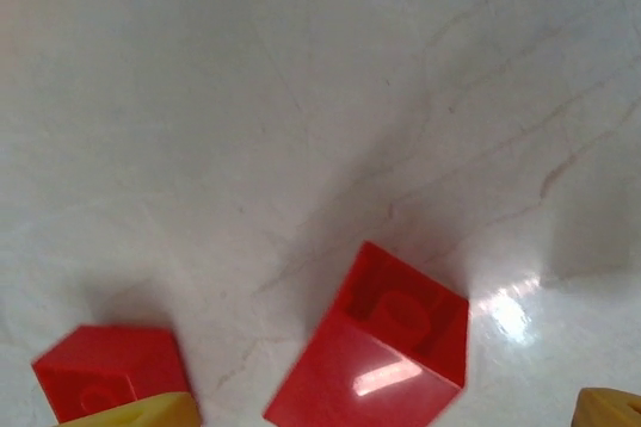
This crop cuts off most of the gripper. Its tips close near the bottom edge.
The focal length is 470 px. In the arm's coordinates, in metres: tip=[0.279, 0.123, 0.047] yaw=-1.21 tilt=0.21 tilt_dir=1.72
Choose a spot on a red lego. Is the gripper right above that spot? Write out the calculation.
Red lego: at (370, 377)
Spot straight below the gripper: (390, 393)
Error right in the picture: about -0.004 m
Error up in the picture: about 0.004 m
Picture right, in the arm's axes = (cos(yaw), sin(yaw)) = (cos(-1.21), sin(-1.21)) = (0.353, -0.936)
Picture up, in the arm's axes = (-sin(yaw), cos(yaw)) = (0.936, 0.353)
Move = error right * picture right + error up * picture up = -0.004 * (0.353, -0.936) + 0.004 * (0.936, 0.353) = (0.002, 0.005) m
Target = tip + move = (0.279, 0.123) + (0.002, 0.005) = (0.281, 0.128) m
Distance to move = sqrt(0.002^2 + 0.005^2) = 0.005 m
Lined up (within 0.02 m)? 0.005 < 0.02, so yes
